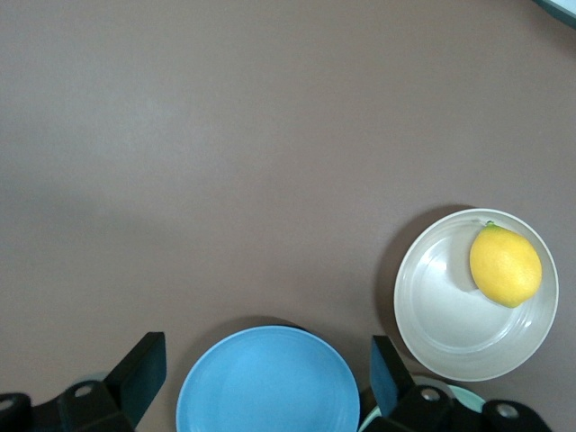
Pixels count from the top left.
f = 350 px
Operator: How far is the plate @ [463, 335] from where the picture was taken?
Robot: 409 mm.
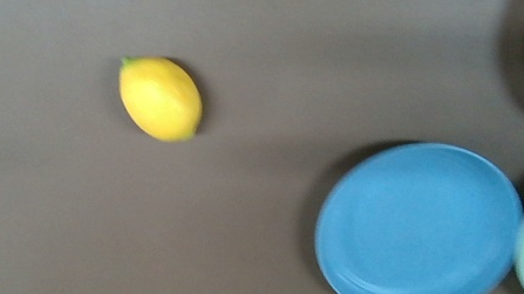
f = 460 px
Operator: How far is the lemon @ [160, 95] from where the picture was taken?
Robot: 399 mm.
